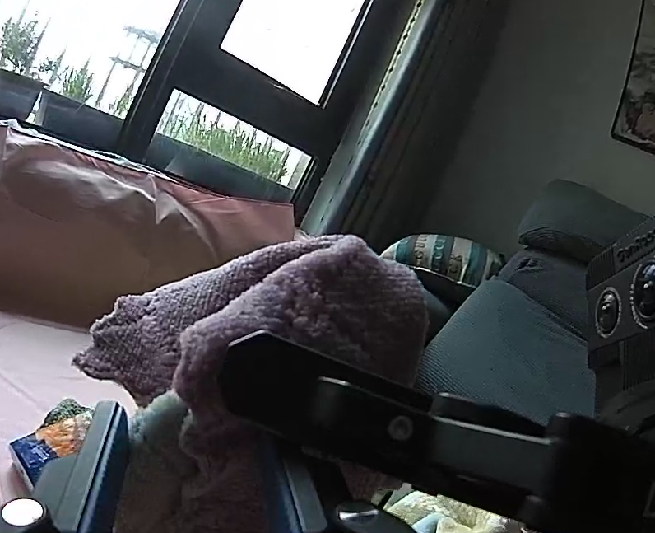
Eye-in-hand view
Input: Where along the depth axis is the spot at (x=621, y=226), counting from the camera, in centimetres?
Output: approximately 117.8 centimetres
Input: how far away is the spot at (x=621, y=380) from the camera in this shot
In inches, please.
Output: approximately 5.9 inches
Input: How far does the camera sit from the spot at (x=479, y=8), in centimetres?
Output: approximately 160.7 centimetres
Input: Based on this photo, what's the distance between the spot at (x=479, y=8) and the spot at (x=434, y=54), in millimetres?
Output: approximately 312 millimetres
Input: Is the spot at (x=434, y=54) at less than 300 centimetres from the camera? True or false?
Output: true
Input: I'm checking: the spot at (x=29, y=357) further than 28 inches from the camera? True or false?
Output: false
